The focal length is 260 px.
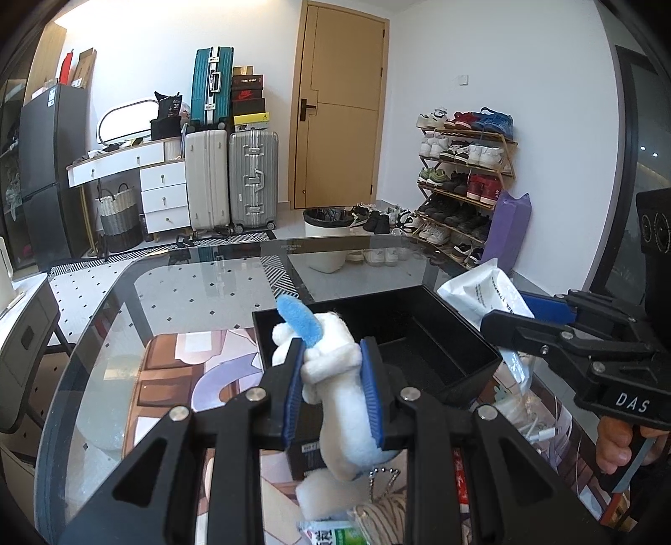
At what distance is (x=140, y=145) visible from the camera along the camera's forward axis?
1.170 metres

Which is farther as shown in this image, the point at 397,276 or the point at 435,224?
the point at 435,224

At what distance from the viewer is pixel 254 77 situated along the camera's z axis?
140.5 cm

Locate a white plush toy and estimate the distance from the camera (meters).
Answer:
(336, 377), 0.107 meters

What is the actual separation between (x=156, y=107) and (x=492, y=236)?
2524 mm

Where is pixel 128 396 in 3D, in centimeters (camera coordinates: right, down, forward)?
(-20.5, 11.7, 17.5)

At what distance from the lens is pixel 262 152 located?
5.085 feet

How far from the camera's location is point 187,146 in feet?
4.360

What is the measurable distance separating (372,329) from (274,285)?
192 mm

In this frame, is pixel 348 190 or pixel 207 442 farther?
pixel 348 190

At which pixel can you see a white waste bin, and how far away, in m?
[327, 226], 1.186 m

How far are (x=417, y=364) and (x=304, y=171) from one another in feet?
7.520

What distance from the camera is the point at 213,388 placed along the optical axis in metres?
0.209

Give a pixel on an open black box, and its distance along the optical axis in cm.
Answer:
(420, 348), 26.5 cm

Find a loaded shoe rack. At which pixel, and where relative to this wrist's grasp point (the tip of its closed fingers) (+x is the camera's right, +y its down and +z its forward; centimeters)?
(464,176), offset (86.0, -71.4, 133.1)

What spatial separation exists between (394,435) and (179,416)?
2.62 inches

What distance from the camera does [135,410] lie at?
16.4 cm

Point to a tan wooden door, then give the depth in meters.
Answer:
[342, 105], 2.027 meters

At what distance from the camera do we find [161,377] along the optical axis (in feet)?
0.675

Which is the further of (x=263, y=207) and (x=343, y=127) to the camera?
(x=343, y=127)

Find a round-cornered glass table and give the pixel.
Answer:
(201,285)

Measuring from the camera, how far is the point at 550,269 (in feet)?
3.691

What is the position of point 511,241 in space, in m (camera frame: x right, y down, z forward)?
(0.993, -0.212, 1.194)
